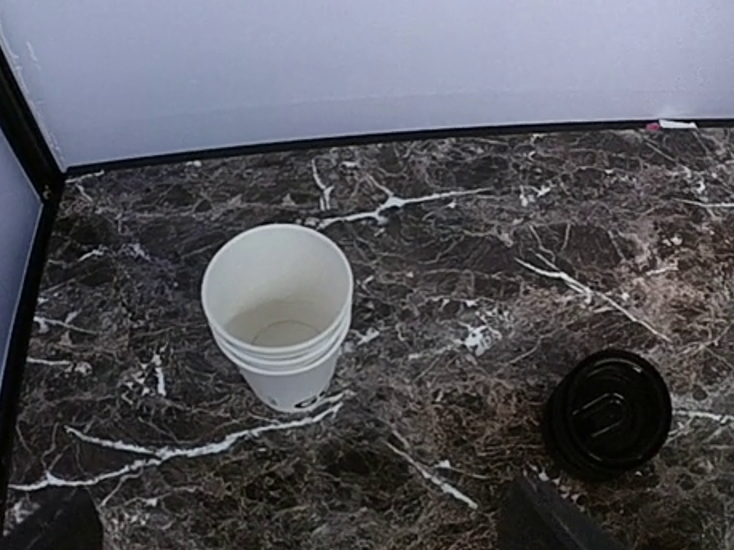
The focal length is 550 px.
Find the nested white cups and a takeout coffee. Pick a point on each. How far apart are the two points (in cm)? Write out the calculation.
Nested white cups: pixel (279, 314), depth ≈ 35.4 cm
Takeout coffee: pixel (606, 406), depth ≈ 33.8 cm
Offset across the image ≈ 24.8 cm
Depth offset = 35.4 − 33.8 = 1.6 cm
Total distance = √(offset across the image² + depth offset²) = √(24.8² + 1.6²) = 24.9 cm
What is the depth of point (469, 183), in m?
0.544
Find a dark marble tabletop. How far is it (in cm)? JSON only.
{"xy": [462, 245], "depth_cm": 49.6}
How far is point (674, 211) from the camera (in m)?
0.498
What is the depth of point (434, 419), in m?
0.396
